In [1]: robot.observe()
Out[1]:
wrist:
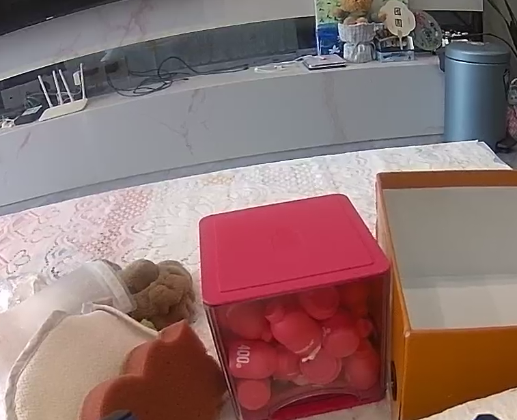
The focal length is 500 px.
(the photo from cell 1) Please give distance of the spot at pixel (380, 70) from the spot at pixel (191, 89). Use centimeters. 69.7
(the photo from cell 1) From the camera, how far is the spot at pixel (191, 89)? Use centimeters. 184.9
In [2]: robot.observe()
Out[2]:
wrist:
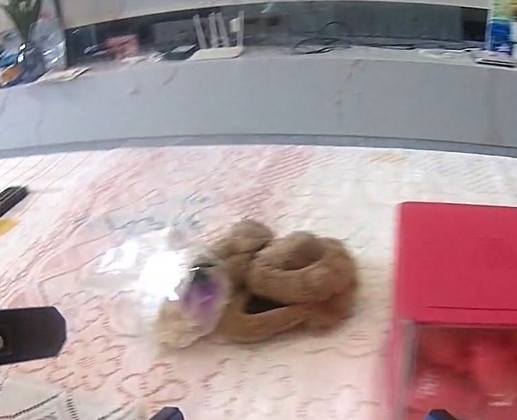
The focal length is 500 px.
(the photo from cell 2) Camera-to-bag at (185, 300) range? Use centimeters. 35.9
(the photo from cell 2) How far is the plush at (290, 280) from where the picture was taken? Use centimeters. 37.5
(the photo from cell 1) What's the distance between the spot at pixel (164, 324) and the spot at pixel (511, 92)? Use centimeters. 178.2
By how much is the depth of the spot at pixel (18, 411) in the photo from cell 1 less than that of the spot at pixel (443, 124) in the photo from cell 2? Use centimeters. 145.5
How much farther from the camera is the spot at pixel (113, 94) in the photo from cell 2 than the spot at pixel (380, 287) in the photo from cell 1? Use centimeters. 167.6
